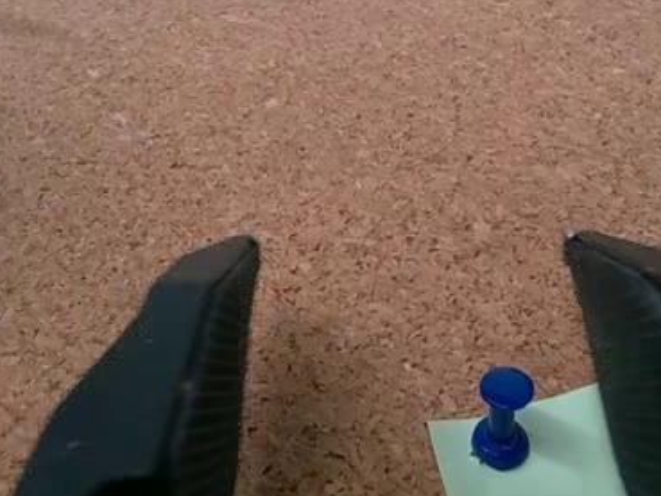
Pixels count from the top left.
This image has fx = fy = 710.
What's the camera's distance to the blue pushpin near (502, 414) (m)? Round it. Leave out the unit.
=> 0.09
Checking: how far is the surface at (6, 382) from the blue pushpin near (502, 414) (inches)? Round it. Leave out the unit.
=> 3
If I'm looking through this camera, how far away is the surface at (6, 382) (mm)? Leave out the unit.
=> 113
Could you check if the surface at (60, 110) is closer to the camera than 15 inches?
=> yes
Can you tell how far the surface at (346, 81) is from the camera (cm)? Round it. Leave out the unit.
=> 16
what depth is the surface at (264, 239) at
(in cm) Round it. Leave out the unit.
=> 13
